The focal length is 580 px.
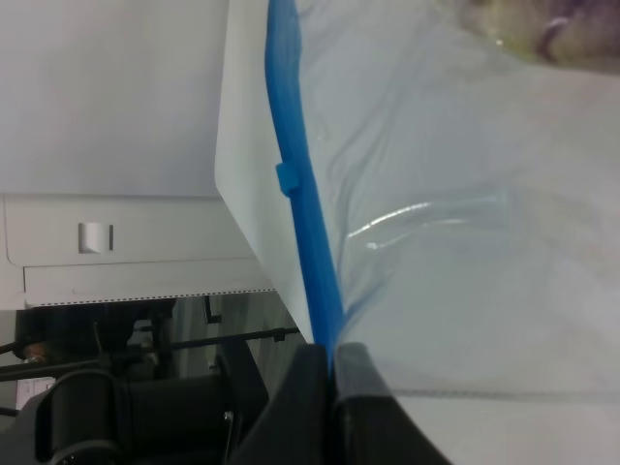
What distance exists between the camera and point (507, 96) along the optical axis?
288mm

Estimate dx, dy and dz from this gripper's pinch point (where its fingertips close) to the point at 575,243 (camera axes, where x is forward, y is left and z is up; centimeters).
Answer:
(13.4, -11.1, 2.7)

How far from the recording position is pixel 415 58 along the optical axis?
354 mm

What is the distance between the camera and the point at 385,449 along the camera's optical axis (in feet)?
0.262

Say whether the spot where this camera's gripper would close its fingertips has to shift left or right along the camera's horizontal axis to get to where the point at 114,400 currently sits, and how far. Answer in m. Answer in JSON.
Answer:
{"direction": "left", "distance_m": 0.164}

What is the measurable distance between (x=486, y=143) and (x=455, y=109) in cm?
3.2

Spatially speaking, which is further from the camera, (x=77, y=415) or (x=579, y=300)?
(x=77, y=415)

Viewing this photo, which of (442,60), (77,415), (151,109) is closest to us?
(442,60)

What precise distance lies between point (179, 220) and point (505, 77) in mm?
1020

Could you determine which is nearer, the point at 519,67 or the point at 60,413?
the point at 519,67

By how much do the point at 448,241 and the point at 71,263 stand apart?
104.1 cm

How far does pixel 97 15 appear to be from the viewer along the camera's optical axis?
654mm

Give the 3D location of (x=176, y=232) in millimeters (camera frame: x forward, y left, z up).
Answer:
(1261, 283, 9)

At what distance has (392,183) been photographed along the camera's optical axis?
1.208ft

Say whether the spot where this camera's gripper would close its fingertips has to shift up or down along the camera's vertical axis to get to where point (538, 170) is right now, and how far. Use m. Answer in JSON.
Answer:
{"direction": "up", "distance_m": 0.061}

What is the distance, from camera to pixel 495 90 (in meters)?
0.294

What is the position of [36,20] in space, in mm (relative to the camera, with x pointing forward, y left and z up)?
(638, 294, 233)

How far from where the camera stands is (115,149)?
798mm

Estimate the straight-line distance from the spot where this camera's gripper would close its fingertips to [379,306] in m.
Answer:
0.257

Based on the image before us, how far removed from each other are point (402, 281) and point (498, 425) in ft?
0.326

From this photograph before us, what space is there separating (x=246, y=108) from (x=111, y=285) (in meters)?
0.804

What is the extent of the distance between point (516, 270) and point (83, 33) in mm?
575

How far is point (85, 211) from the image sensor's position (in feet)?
3.698

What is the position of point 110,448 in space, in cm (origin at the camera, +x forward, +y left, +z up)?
(44.5, 14.9, -16.0)

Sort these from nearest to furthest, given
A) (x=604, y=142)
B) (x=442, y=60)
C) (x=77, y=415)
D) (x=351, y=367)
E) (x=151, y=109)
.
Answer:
(x=351, y=367) < (x=604, y=142) < (x=442, y=60) < (x=77, y=415) < (x=151, y=109)

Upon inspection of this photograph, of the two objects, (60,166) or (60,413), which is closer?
(60,413)

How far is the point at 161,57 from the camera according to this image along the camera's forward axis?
2.347ft
